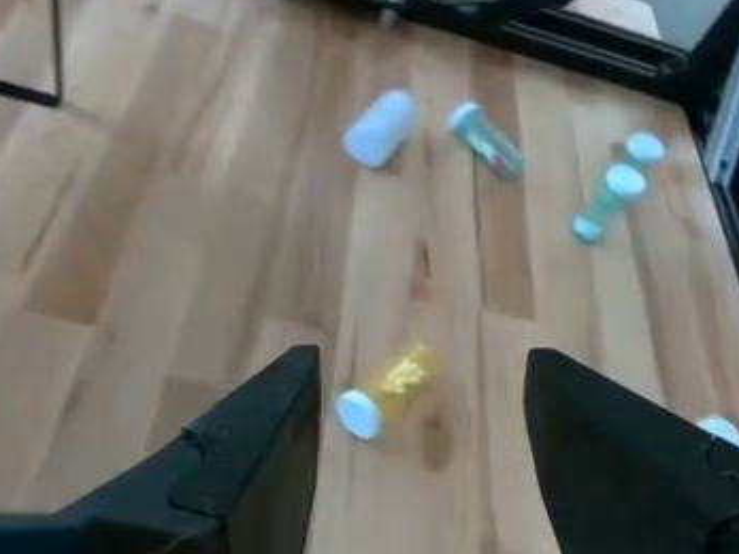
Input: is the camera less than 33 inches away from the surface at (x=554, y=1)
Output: yes
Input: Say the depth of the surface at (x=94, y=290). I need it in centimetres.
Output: The surface at (x=94, y=290) sits about 38.1 centimetres away.
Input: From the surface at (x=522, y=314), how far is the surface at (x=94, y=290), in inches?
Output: I get 10.4 inches.
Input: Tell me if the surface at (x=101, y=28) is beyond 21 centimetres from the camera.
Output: yes
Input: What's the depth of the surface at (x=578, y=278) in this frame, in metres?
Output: I'd estimate 0.491 metres.
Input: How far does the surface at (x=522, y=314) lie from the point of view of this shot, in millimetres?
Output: Its depth is about 456 millimetres.
